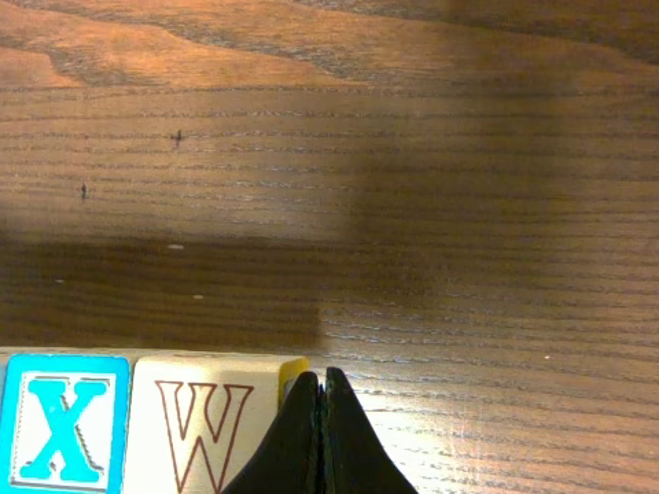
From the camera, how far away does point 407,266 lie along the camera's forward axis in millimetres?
135

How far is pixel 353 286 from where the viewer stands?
0.137 metres

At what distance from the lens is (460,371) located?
5.25 inches

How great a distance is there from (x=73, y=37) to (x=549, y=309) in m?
0.175

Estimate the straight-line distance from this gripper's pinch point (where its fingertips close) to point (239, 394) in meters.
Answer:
0.017

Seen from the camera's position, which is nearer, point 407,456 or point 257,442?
point 257,442

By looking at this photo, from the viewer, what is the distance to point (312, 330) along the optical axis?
13.8cm

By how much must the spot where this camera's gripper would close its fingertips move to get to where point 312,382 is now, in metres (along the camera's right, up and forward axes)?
(0.001, 0.008, -0.009)

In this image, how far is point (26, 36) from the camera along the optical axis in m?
0.147

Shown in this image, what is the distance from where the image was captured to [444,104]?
133mm

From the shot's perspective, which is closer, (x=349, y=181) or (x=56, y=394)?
(x=56, y=394)

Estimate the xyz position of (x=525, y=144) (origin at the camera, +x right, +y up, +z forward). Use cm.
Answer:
(5.6, 3.0, 13.1)

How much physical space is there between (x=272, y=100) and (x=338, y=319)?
0.232ft

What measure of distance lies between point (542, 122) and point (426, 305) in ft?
0.205

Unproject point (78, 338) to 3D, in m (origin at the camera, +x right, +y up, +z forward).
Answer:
(-0.085, -0.031, 0.146)

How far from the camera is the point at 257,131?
13.9cm

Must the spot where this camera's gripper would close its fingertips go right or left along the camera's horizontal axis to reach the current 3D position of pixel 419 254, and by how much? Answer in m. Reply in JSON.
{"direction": "right", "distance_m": 0.031}

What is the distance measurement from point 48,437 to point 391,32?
137 millimetres

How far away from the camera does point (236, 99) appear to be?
0.140 metres

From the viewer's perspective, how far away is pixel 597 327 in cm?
12.9

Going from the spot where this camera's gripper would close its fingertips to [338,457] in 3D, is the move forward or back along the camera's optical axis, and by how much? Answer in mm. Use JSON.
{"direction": "back", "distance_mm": 34}

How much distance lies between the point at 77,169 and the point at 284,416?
0.120m

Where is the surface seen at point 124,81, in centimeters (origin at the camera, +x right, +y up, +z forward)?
(-6.8, 5.5, 14.3)

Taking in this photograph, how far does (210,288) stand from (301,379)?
6.5 centimetres

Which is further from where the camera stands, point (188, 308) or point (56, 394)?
point (188, 308)
